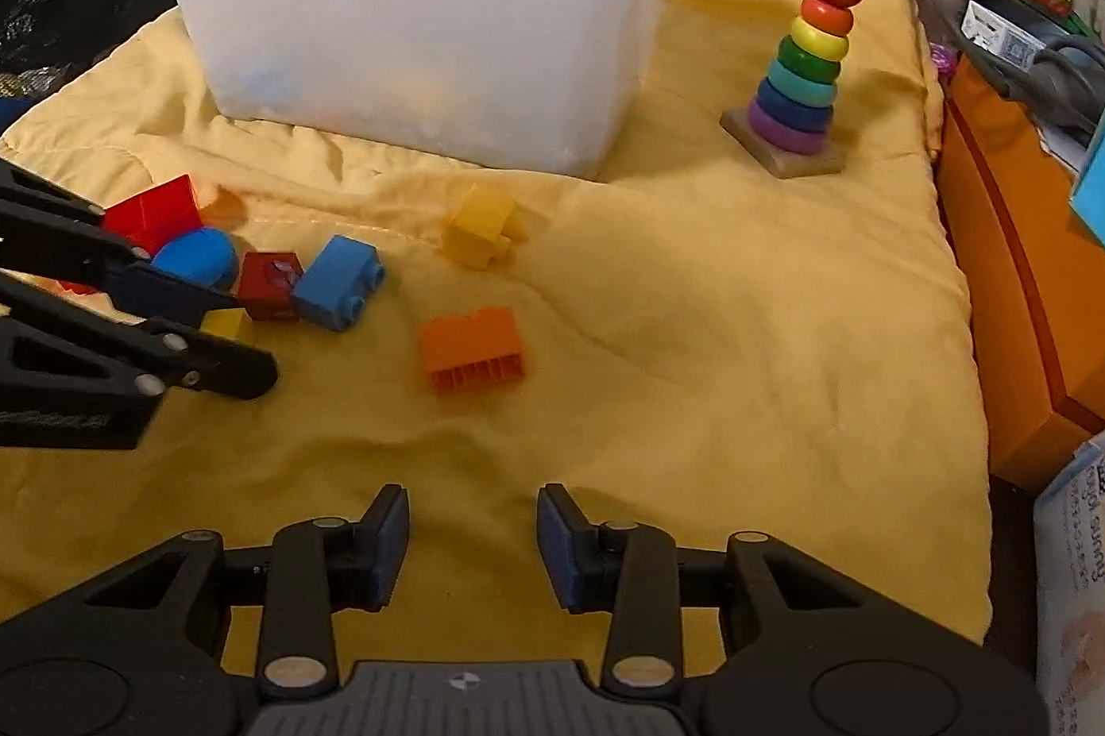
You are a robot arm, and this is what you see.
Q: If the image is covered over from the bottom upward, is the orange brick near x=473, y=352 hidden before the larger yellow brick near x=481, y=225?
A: yes
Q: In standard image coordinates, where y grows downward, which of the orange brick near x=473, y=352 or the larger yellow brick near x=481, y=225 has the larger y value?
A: the orange brick
